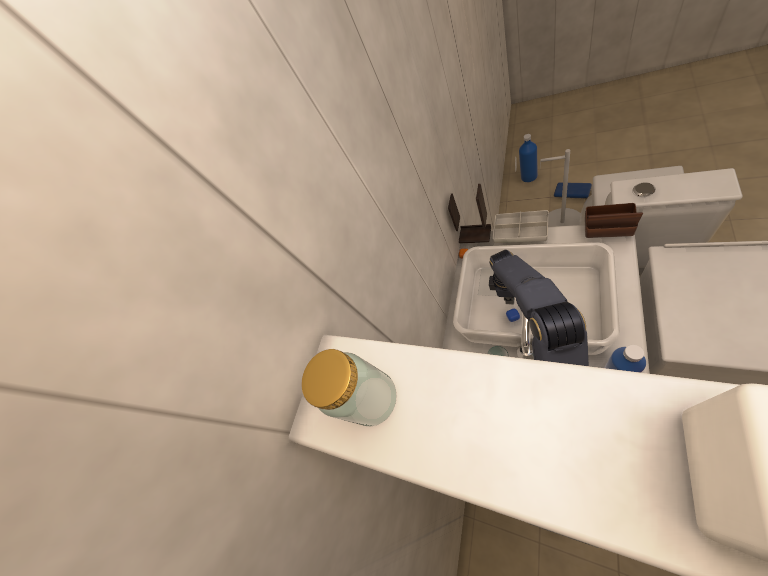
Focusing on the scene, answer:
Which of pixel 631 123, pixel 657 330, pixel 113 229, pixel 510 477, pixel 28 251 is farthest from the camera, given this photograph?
pixel 631 123

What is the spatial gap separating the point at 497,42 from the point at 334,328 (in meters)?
2.535

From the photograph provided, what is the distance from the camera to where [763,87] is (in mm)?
2031

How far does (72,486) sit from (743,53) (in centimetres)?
388.2

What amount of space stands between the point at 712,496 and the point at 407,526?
90.3cm

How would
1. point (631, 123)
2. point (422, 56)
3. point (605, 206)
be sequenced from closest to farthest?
point (422, 56) → point (605, 206) → point (631, 123)

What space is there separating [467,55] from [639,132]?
1671 millimetres

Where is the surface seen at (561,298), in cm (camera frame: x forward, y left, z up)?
(54.9, -31.4, -1.9)

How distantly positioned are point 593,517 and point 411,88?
38.90 inches

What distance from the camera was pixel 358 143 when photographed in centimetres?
64.9

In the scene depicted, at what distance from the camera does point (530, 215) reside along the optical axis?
1274 millimetres

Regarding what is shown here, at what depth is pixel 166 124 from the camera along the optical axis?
0.326 metres

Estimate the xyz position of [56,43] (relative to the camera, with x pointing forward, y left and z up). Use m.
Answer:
(0.253, 0.266, 0.199)

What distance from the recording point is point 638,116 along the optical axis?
231.1 cm

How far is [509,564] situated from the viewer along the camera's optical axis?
4.761ft

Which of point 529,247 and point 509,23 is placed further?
point 509,23

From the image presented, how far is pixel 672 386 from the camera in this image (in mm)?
334

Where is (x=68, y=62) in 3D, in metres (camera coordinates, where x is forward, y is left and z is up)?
(0.259, 0.263, 0.188)

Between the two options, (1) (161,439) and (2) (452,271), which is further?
(2) (452,271)

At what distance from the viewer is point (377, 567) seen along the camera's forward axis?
773 millimetres

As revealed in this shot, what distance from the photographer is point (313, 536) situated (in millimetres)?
553

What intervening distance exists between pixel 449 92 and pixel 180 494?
1.392 meters
